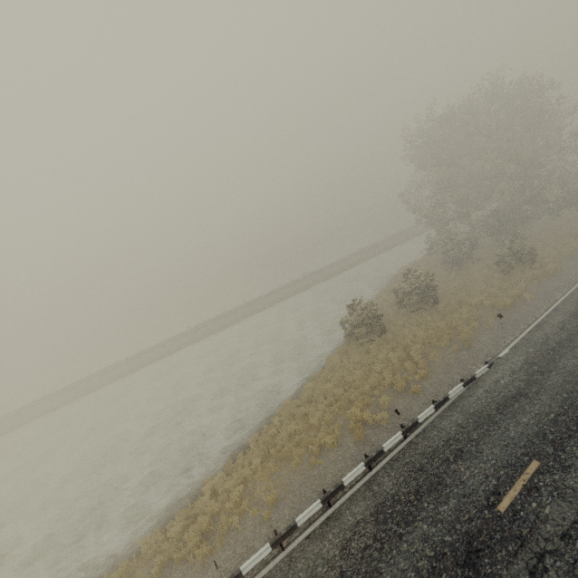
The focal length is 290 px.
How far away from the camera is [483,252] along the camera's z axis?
29249 millimetres

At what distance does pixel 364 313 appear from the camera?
69.0 feet

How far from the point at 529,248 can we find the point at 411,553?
2359 centimetres

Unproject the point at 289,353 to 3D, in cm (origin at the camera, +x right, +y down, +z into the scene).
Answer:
(3, 550, 2441)

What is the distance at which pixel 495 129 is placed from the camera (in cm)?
2569

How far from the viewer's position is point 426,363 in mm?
15840

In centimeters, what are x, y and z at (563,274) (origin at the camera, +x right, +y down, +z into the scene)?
(1928, -102, 2042)

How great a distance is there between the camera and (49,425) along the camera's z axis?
28499 mm

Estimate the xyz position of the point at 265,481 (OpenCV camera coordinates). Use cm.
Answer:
(-99, 823, 1235)

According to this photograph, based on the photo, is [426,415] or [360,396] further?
[360,396]

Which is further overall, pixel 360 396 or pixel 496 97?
pixel 496 97

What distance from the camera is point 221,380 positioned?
955 inches

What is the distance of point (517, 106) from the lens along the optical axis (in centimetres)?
2588

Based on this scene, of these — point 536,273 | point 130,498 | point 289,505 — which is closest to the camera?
point 289,505

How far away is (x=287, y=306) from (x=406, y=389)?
2376 centimetres

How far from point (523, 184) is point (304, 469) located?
2903 centimetres

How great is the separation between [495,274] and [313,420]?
20525 mm

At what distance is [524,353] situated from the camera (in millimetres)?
14046

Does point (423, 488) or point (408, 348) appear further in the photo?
point (408, 348)

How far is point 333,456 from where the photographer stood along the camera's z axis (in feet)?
40.9

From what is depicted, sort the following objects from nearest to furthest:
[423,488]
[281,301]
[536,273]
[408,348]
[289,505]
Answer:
[423,488] < [289,505] < [408,348] < [536,273] < [281,301]

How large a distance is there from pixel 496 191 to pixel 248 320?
101 feet
